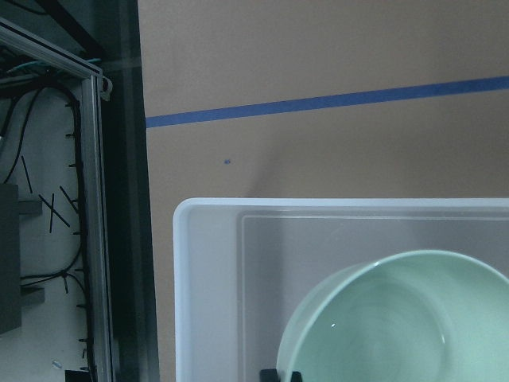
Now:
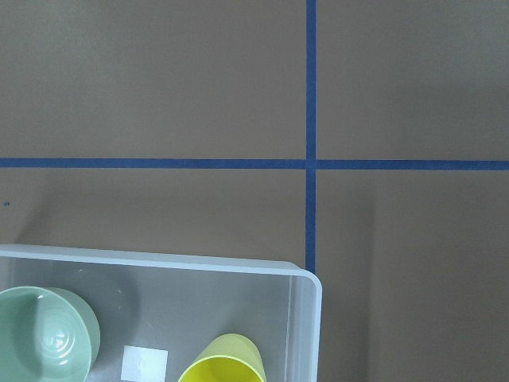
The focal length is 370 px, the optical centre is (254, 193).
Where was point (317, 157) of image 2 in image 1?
out of view
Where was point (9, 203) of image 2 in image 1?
[230, 160]
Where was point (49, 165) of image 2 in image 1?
[275, 110]
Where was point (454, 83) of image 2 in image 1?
out of view
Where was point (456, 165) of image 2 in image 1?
out of view
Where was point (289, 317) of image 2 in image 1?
out of view
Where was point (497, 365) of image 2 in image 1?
out of view
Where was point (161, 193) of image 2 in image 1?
[423, 127]
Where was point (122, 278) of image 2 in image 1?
[381, 238]
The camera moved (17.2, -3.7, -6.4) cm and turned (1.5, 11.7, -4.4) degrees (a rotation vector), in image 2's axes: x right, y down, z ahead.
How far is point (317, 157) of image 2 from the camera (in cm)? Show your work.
In image 1: out of view, so can't triangulate
Depth by eye ≈ 37.6 cm
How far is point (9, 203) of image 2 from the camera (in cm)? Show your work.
In image 1: (230, 160)
Lens distortion: small
Without the rotation = (230, 160) rotated by (-1.5, -11.7, 4.4) degrees = (155, 164)
Parallax in x = 155 - 9 = 146 px
Pixels from centre = 155 - 254 = -99 px
Depth = (focal length * move right - pixels from centre * move ahead) / parallax = (370 * 17.2 - (-99) * (-6.4)) / 146 = (6364 - 633.6) / 146 = 5730.4 / 146 = 39.2 cm
